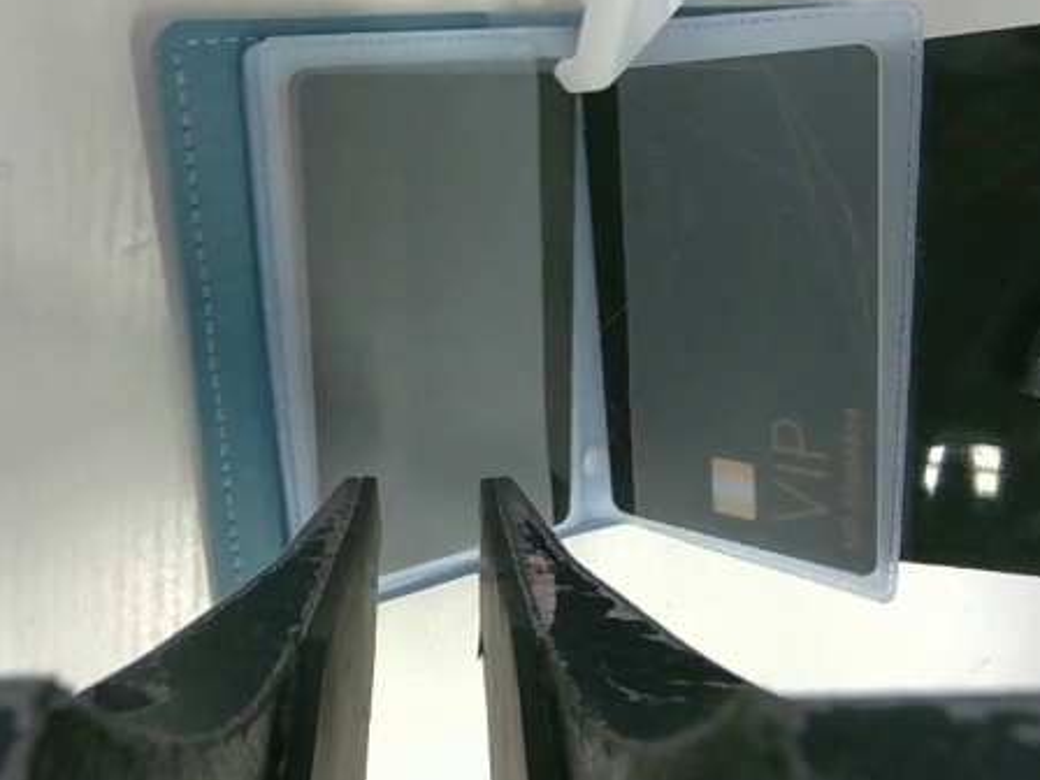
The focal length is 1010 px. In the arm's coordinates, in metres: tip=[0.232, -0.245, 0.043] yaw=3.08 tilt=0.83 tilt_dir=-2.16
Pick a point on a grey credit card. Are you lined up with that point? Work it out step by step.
Grey credit card: at (734, 145)
Spot straight below the gripper: (358, 460)
Gap right in the picture ≈ 0.060 m
Gap up in the picture ≈ 0.052 m
Picture right, in the arm's axes = (cos(yaw), sin(yaw)) = (cos(3.08), sin(3.08)) = (-0.998, 0.062)
Picture up, in the arm's axes = (-sin(yaw), cos(yaw)) = (-0.062, -0.998)
Move = gap right · picture right + gap up · picture up = 0.060 · (-0.998, 0.062) + 0.052 · (-0.062, -0.998) = (-0.063, -0.048) m
Goal = tip + move = (0.232, -0.245) + (-0.063, -0.048) = (0.169, -0.293) m
Length of the move = √((-0.063)² + (-0.048)²) = 0.079 m
Lined up (within 0.02 m)? 0.079 ≥ 0.02, so no
